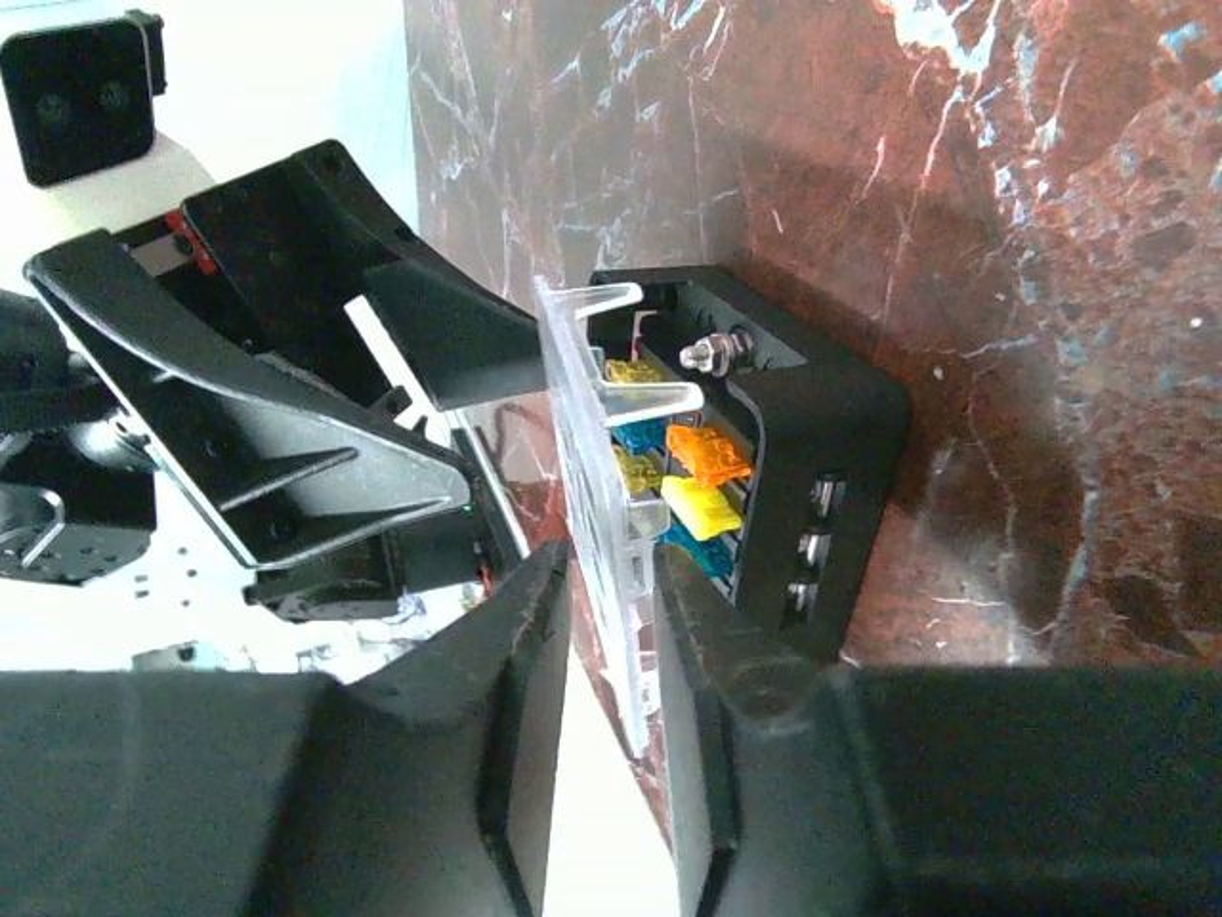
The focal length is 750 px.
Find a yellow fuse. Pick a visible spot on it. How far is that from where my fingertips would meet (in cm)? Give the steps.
Where the fingertips would meet: pixel (587, 555), depth ~ 14.9 cm
Yellow fuse: pixel (697, 505), depth ~ 15.8 cm
Ahead = object depth - fingertip depth = 15.8 - 14.9 = 0.9 cm
Right of the fingertips ~ 2.3 cm
Down from the fingertips ~ -0.9 cm
Total distance = sqrt(ahead**2 + right**2 + down**2) = sqrt(0.9**2 + 2.3**2 + (-0.9)**2) = 2.6 cm
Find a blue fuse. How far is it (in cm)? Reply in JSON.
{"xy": [722, 564], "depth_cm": 16.2}
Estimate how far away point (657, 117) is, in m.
0.21
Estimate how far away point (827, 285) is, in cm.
15.5
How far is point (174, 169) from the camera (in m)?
0.23
